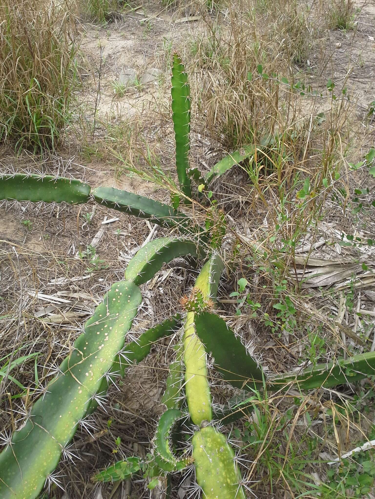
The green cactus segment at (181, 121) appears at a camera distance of 1397 millimeters.
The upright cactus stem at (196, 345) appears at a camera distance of 1065 millimeters.
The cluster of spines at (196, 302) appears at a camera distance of 930 millimeters.
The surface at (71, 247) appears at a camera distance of 1541 millimeters.
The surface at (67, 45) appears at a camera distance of 1767 millimeters.
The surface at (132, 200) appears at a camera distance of 1350 millimeters.
